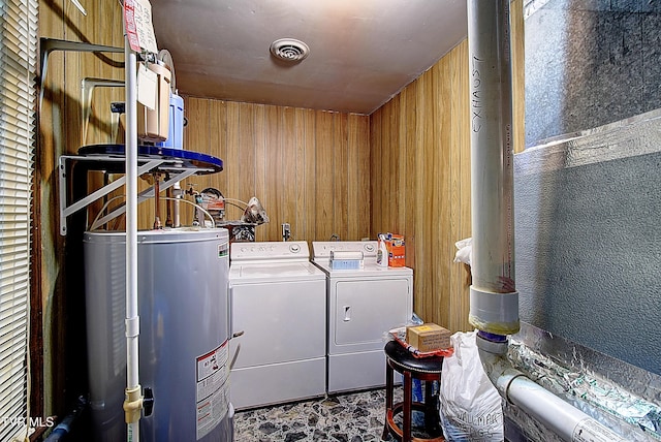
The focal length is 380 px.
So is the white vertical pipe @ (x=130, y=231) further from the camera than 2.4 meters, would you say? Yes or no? no
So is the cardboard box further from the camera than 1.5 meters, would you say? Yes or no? yes
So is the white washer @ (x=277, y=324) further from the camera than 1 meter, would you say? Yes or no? yes
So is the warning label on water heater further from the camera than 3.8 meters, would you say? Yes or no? no
